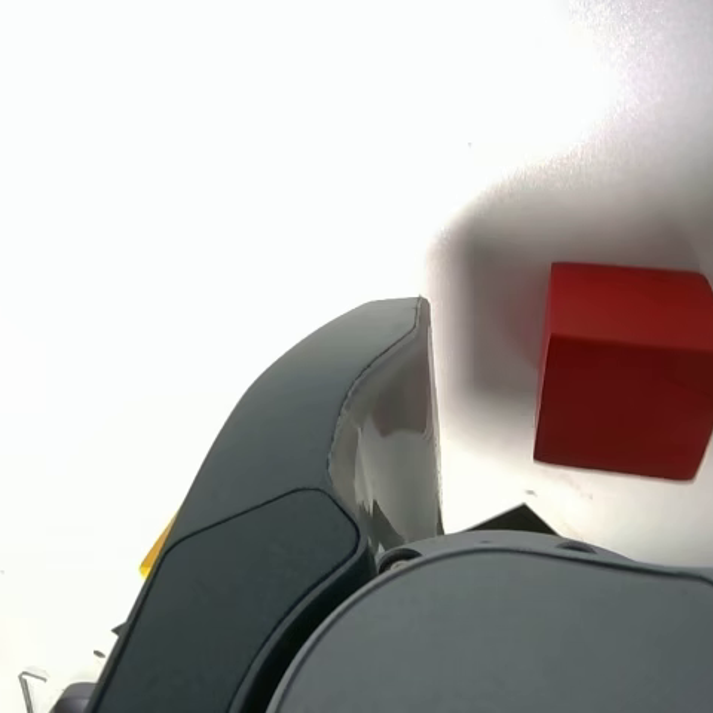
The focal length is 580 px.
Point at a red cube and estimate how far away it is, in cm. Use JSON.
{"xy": [639, 349], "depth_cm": 12.6}
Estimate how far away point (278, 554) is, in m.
0.07
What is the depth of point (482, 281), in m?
0.17
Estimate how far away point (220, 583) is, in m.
0.07
